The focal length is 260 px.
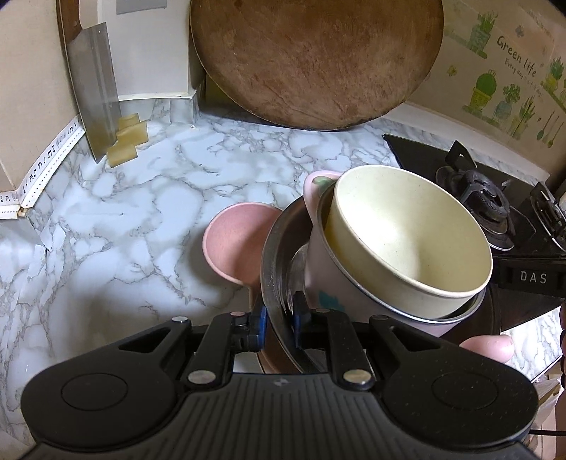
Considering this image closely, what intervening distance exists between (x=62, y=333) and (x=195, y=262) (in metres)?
0.151

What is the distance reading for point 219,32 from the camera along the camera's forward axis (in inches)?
10.51

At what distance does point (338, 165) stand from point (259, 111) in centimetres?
14.9

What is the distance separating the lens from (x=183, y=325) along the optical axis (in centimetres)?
8.6

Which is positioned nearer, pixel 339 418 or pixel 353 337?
pixel 339 418

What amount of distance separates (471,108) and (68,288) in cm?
84.3

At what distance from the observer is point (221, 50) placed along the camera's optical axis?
290mm

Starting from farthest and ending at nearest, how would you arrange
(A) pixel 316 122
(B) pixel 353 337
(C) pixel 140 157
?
(A) pixel 316 122 → (C) pixel 140 157 → (B) pixel 353 337

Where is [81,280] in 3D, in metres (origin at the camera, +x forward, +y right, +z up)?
(0.202, -0.192, -0.043)

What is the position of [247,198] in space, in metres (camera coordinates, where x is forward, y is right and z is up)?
(0.302, -0.037, 0.043)

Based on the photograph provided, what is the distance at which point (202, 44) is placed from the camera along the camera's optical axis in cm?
27.7

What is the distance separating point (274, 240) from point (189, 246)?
12.9 cm

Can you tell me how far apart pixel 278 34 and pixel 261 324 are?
35.3 centimetres

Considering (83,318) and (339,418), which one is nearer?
(339,418)

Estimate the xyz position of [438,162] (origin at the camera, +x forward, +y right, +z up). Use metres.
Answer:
(0.441, 0.312, 0.143)

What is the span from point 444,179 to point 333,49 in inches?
11.34

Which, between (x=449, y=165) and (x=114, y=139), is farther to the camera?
(x=449, y=165)

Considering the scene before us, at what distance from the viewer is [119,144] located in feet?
1.013

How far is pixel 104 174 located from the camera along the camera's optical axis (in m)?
0.291

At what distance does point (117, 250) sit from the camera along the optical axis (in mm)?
230

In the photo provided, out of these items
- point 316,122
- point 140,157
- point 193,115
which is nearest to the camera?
point 140,157

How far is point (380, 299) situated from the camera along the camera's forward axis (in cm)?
11.5

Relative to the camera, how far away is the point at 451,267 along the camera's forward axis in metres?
0.153
